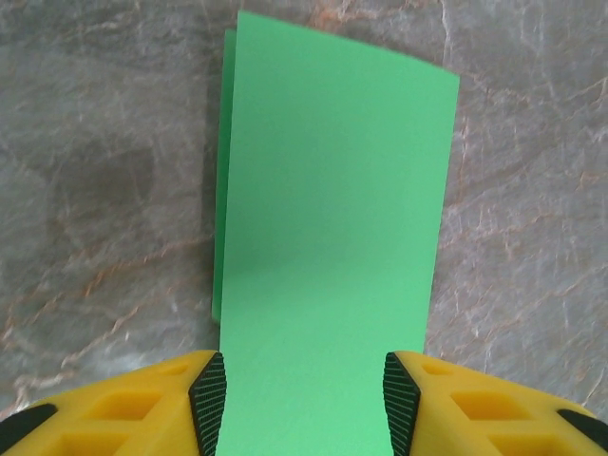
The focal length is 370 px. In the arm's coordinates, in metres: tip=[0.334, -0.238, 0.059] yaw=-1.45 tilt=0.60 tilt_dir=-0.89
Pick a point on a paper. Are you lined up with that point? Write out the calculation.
Paper: pixel (332, 218)
Going straight down, the gripper lands at: (249, 318)
Offset right in the picture ≈ 0.032 m
Offset up in the picture ≈ 0.031 m
Picture right, in the arm's axes = (cos(yaw), sin(yaw)) = (cos(-1.45), sin(-1.45)) = (0.121, -0.993)
Picture up, in the arm's axes = (-sin(yaw), cos(yaw)) = (0.993, 0.121)
Move = offset right × picture right + offset up × picture up = 0.032 × (0.121, -0.993) + 0.031 × (0.993, 0.121) = (0.035, -0.028) m
New position = tip + move = (0.334, -0.238) + (0.035, -0.028) = (0.369, -0.266) m
Distance to move = √(0.035² + (-0.028)²) = 0.045 m
Lined up (within 0.02 m)? 0.045 ≥ 0.02, so no
